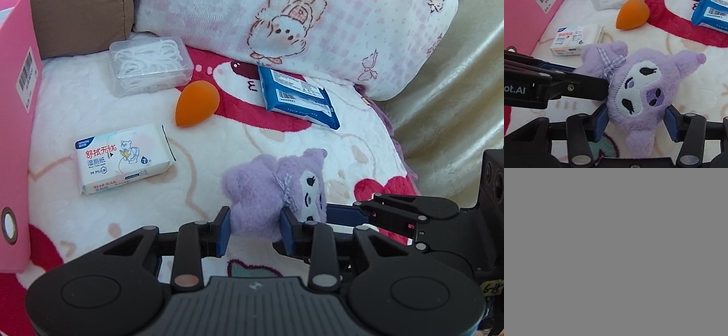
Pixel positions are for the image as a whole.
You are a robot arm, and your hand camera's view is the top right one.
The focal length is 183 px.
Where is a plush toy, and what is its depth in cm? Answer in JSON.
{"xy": [639, 85], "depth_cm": 13.4}
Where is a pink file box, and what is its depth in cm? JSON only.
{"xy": [511, 4], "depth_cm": 23.1}
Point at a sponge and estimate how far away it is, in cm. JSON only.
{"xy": [632, 14], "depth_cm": 24.6}
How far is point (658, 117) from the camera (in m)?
0.134
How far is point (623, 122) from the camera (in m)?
0.135
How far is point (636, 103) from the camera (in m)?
0.133
